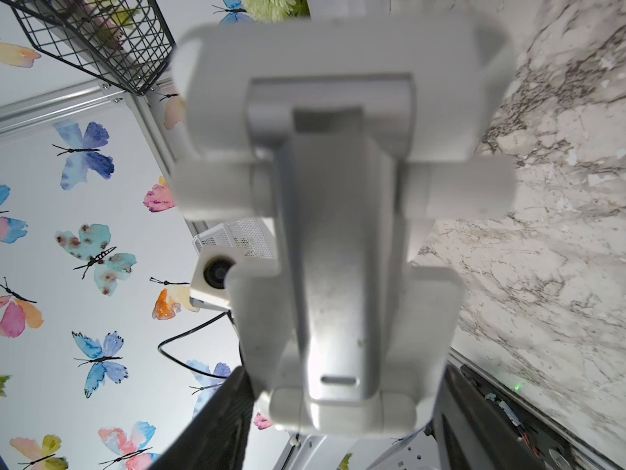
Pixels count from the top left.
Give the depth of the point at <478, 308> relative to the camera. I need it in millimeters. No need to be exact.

402 mm.

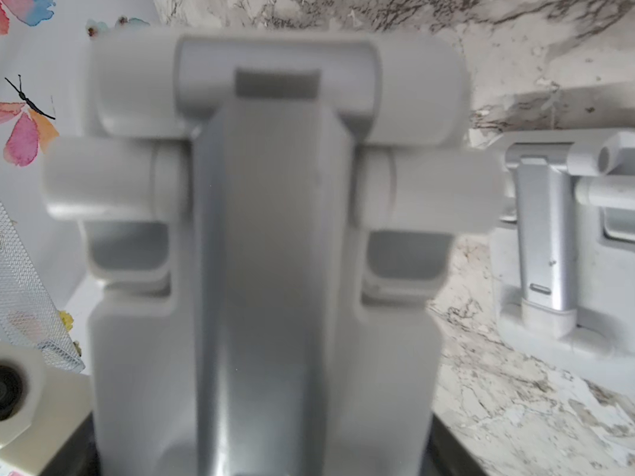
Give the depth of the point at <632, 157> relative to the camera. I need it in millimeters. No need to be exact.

176 mm.

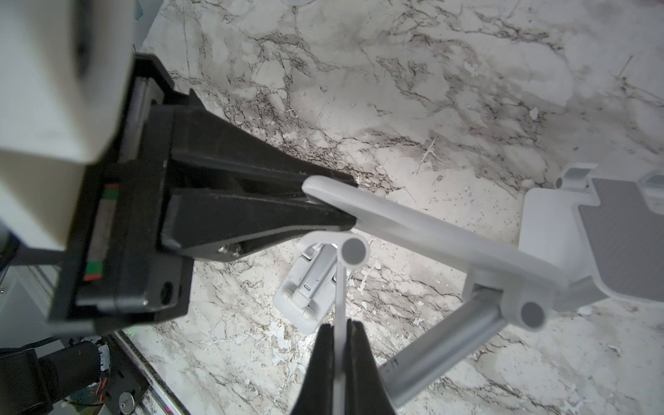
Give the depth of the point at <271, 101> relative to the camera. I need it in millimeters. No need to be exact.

340 mm.

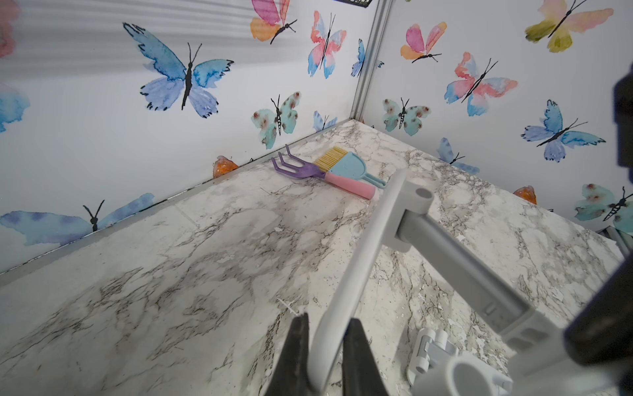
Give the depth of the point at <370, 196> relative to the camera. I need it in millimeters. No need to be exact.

441 mm.

